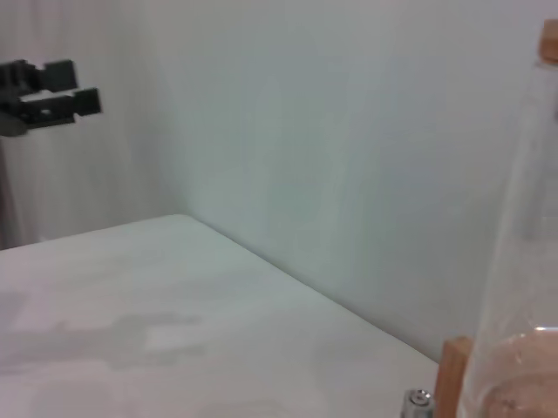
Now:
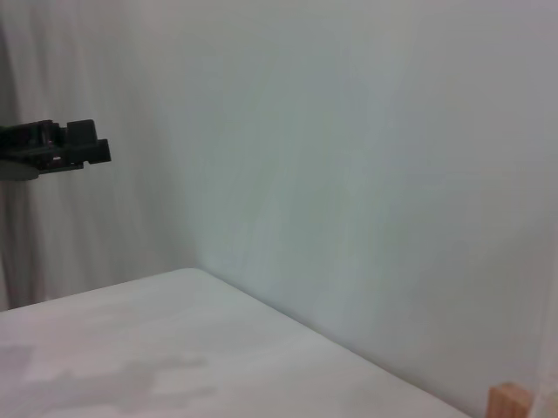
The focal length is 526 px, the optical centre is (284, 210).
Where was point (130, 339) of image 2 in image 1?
[118, 283]
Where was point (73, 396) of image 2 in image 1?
[62, 336]
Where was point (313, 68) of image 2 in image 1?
[300, 18]
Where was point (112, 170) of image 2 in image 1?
[104, 117]
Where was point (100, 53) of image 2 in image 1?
out of view
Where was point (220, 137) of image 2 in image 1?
[208, 85]
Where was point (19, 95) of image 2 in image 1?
[10, 34]
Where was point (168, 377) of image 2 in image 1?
[154, 320]
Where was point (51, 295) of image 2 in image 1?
[47, 237]
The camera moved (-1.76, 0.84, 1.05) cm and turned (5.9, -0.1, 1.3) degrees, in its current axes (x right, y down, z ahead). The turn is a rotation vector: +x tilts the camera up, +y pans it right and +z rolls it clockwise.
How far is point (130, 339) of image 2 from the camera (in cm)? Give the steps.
In image 1: (118, 283)
Lens distortion: small
With the camera's turn undone = (118, 283) rotated by (-5.9, 0.1, -1.3) degrees = (118, 343)
Disparity in x = 118 − 130 = -12 px
Pixels from centre = 118 − 284 = -166 px
Depth = (focal length × move right − pixels from centre × move ahead) ÷ disparity = (526 × (-1.76) − (-166) × 1.05) ÷ (-12) = (-925.76 − (-174.3)) ÷ (-12) = -751.46 ÷ (-12) = 62.6 cm
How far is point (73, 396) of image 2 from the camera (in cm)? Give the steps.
In image 1: (62, 336)
Lens distortion: small
With the camera's turn undone = (62, 336) rotated by (-5.9, 0.1, -1.3) degrees = (60, 400)
Disparity in x = 60 − 73 = -13 px
Pixels from centre = 60 − 284 = -224 px
Depth = (focal length × move right − pixels from centre × move ahead) ÷ disparity = (526 × (-1.76) − (-224) × 1.05) ÷ (-13) = (-925.76 − (-235.2)) ÷ (-13) = -690.56 ÷ (-13) = 53.1 cm
